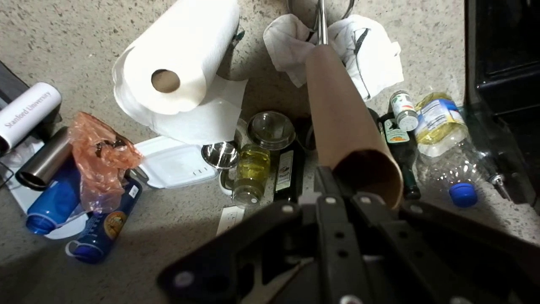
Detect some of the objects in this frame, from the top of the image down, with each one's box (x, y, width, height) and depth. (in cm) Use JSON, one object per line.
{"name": "white paper towel roll", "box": [124, 0, 115, 115], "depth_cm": 43.9}
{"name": "white cloth", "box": [263, 14, 140, 86], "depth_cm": 63.3}
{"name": "yellow oil bottle", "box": [415, 92, 53, 65], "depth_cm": 65.9}
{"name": "orange plastic bag", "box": [68, 112, 75, 101], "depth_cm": 88.1}
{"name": "dark green glass bottle", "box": [378, 112, 43, 88], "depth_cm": 68.8}
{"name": "white plastic lid", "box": [399, 116, 19, 16], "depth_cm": 66.9}
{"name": "white plastic lid", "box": [135, 136, 83, 52], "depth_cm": 95.5}
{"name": "white plastic lid", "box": [0, 136, 89, 103], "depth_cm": 97.9}
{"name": "clear plastic bottle", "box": [416, 138, 67, 70], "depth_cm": 64.4}
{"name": "yellow oil bottle", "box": [232, 144, 38, 61], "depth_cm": 82.8}
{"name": "blue water bottle", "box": [26, 157, 55, 78], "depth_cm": 82.6}
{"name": "blue water bottle", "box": [65, 176, 77, 88], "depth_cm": 87.7}

